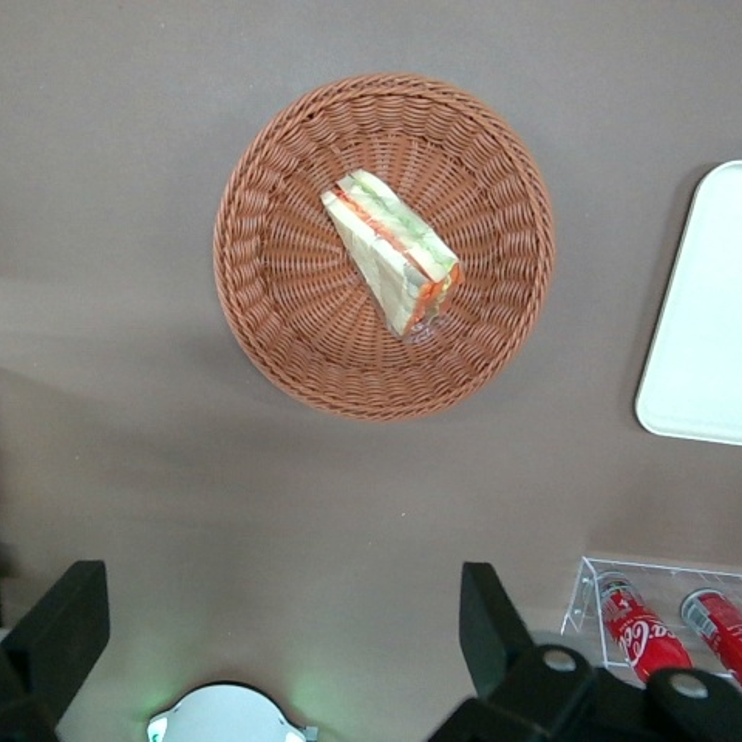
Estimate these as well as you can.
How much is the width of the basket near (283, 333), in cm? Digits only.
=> 29.1
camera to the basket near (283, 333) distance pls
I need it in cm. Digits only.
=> 56.8
